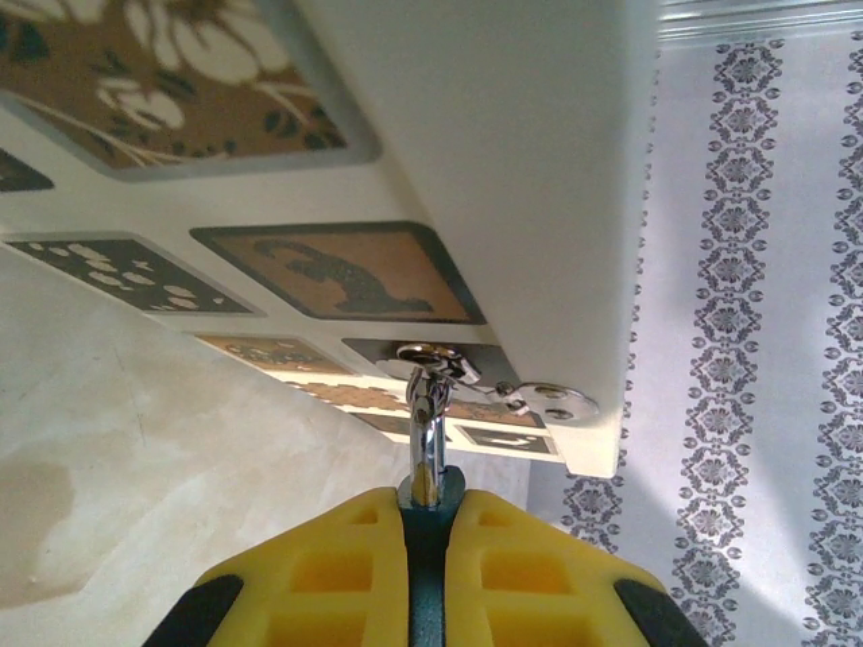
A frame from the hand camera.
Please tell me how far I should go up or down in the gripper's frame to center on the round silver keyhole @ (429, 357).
Up by 3.0 centimetres
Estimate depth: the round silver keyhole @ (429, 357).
Roughly 8.5 centimetres
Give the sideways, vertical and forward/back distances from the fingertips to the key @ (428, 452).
Right by 0.0 centimetres, up by 1.6 centimetres and back by 0.1 centimetres
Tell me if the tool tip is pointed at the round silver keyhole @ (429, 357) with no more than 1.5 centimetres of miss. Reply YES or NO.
NO
